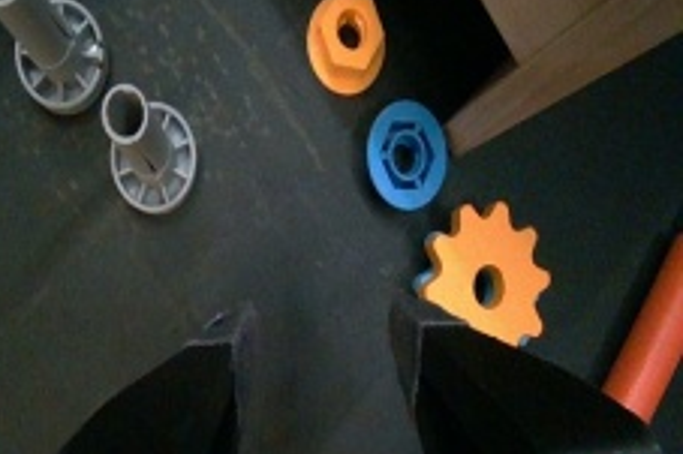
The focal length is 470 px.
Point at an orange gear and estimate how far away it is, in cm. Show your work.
Location: (485, 275)
Edge pixels: (437, 235), (539, 294)
Span in the image = sqrt((539 - 437)^2 + (294 - 235)^2) = 118 px
Actual span: about 4.7 cm
Distance = focal length * actual span / span in the image = 470 * 4.7 / 118 = 18.7 cm
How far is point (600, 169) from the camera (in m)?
0.214
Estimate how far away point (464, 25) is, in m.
0.210
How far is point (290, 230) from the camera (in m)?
0.196
